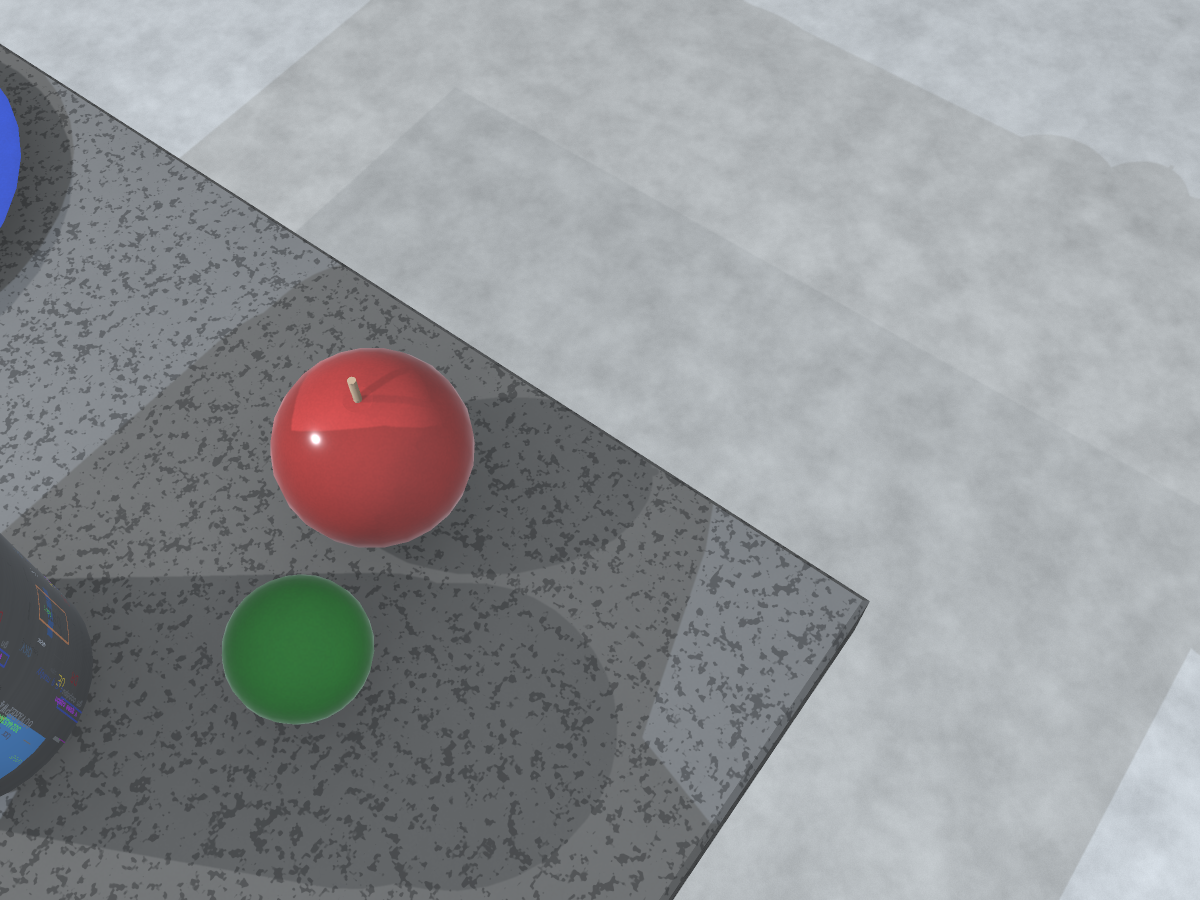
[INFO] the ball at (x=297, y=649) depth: 13 inches
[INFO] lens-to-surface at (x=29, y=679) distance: 13 inches
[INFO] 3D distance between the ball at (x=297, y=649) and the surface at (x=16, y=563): 3 inches
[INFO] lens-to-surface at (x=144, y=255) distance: 17 inches
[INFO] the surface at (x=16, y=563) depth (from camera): 13 inches
